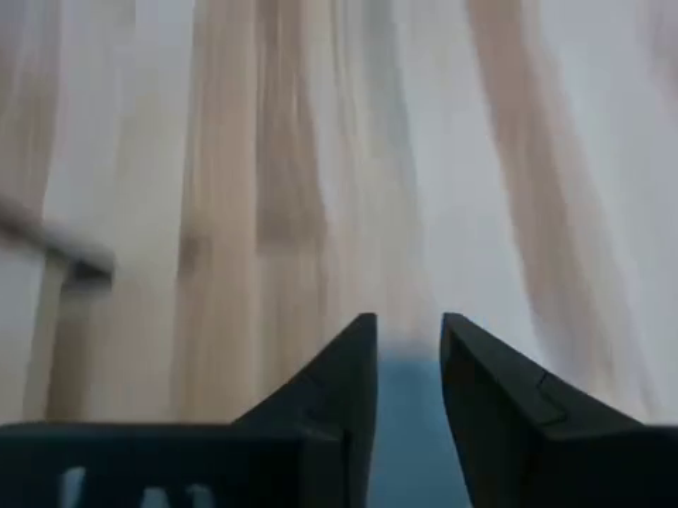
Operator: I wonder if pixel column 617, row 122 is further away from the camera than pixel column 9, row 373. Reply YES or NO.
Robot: YES
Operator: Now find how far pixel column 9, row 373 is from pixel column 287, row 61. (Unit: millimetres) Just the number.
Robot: 215
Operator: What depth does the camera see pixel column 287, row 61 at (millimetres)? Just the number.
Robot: 283
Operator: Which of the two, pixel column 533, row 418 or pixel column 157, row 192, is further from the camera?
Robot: pixel column 157, row 192
